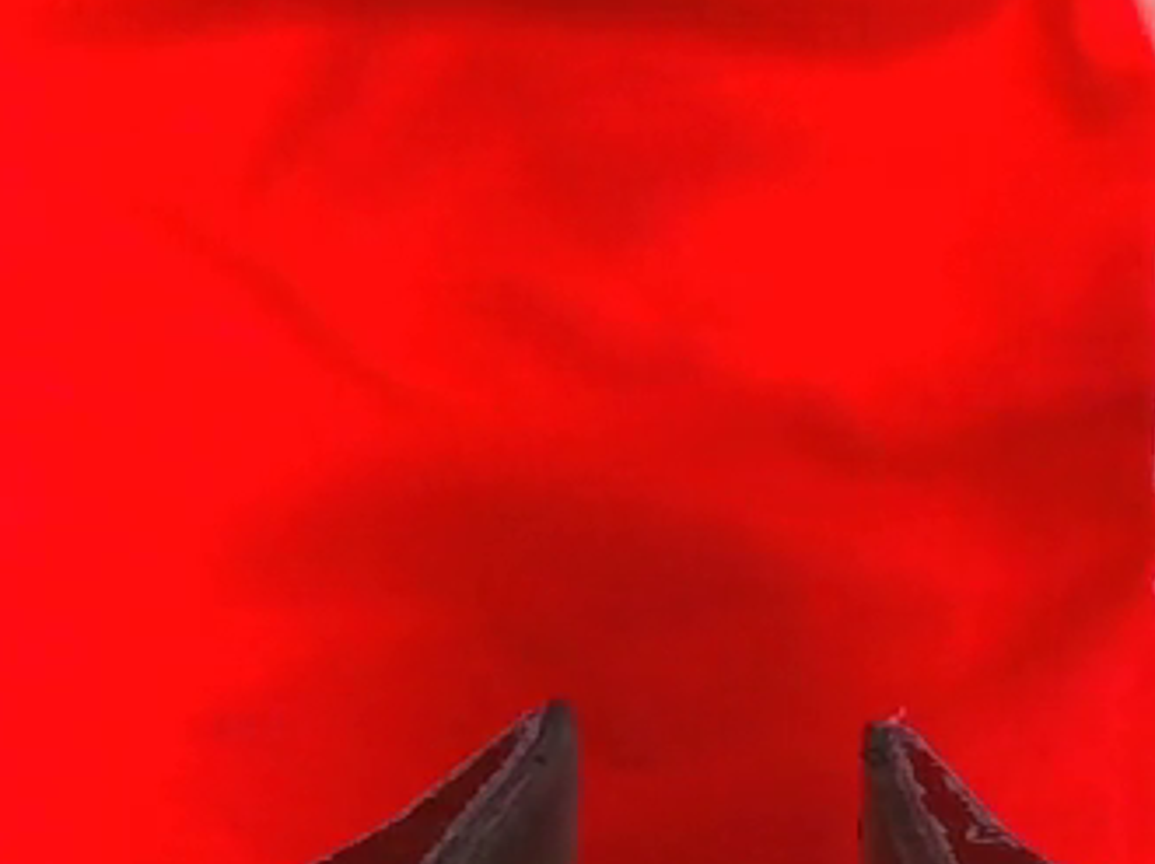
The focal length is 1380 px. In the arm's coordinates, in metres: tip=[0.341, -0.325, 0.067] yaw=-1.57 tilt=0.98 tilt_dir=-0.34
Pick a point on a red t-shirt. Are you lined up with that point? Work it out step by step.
Red t-shirt: at (341, 250)
Where the gripper would land if it went straight down: (606, 727)
Error right in the picture: about -0.035 m
Error up in the picture: about 0.058 m
Picture right, in the arm's axes = (cos(yaw), sin(yaw)) = (cos(-1.57), sin(-1.57)) = (0.001, -1.000)
Picture up, in the arm's axes = (-sin(yaw), cos(yaw)) = (1.000, 0.001)
Move = error right * picture right + error up * picture up = -0.035 * (0.001, -1.000) + 0.058 * (1.000, 0.001) = (0.058, 0.035) m
New position = tip + move = (0.341, -0.325) + (0.058, 0.035) = (0.399, -0.290) m
Length of the move = sqrt(0.058^2 + 0.035^2) = 0.068 m
Lined up (within 0.02 m)? 0.068 >= 0.02, so no
